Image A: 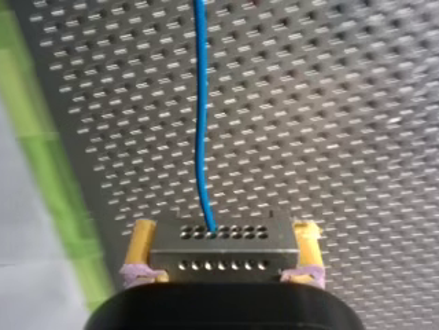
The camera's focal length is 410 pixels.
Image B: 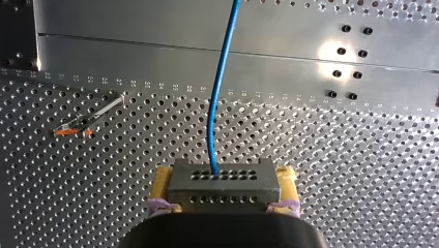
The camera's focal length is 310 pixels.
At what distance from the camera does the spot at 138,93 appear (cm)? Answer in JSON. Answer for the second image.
{"estimate_cm": 45.0}
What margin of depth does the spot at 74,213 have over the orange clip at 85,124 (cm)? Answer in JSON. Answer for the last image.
{"estimate_cm": 18.6}
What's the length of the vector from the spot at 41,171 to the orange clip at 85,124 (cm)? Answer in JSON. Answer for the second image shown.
{"estimate_cm": 22.4}
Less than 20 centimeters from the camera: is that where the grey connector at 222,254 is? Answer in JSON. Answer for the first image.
{"estimate": true}
